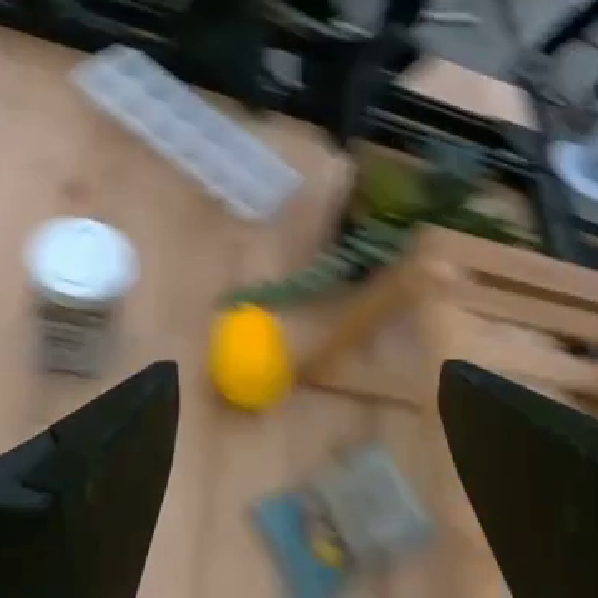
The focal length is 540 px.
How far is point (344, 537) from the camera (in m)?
0.312
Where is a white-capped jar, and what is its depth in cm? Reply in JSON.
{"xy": [82, 254], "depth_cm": 24.9}
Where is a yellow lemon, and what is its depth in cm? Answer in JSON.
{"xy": [248, 346], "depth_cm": 32.4}
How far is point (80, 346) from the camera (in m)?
0.284
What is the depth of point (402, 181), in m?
0.386
